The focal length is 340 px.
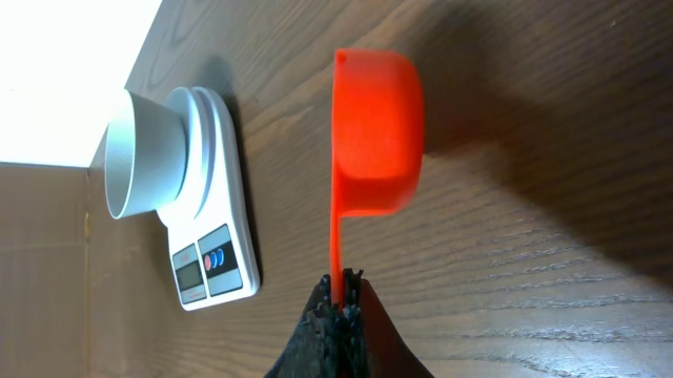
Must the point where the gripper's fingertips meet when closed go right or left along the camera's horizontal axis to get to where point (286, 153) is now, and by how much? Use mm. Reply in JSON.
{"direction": "left", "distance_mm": 36}

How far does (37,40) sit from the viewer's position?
1.810 feet

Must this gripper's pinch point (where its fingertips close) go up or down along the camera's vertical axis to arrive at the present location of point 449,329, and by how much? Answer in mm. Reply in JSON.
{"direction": "down", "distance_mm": 33}

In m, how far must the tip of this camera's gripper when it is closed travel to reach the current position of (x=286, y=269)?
0.168

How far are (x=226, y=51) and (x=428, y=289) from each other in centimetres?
30.4

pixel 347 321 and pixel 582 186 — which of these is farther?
pixel 582 186

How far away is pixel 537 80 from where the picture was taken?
138mm

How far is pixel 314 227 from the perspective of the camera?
0.770 ft

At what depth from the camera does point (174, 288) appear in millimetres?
430

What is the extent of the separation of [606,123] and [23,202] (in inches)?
46.39

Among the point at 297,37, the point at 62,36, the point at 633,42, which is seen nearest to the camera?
the point at 633,42

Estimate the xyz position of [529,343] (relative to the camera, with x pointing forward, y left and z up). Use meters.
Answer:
(0.136, -0.079, -0.063)

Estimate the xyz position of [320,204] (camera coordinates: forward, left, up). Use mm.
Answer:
(232, 9, -11)

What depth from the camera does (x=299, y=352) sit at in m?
0.064

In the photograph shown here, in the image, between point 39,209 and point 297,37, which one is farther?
point 39,209

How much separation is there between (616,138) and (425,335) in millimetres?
118

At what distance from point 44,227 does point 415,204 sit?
3.534 ft

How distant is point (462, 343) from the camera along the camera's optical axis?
156mm

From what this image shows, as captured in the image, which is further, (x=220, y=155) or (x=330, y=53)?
(x=220, y=155)

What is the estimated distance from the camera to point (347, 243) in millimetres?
212

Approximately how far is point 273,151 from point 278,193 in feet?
0.114

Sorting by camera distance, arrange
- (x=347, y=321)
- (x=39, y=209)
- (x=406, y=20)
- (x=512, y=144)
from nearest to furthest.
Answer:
1. (x=347, y=321)
2. (x=512, y=144)
3. (x=406, y=20)
4. (x=39, y=209)

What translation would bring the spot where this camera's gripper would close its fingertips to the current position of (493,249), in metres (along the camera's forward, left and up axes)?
(0.053, -0.070, 0.008)

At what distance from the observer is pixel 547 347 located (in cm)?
13.1

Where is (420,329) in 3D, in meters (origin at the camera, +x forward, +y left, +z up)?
(0.173, -0.044, -0.072)

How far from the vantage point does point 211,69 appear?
1.221 feet

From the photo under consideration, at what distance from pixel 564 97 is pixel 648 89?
24 mm
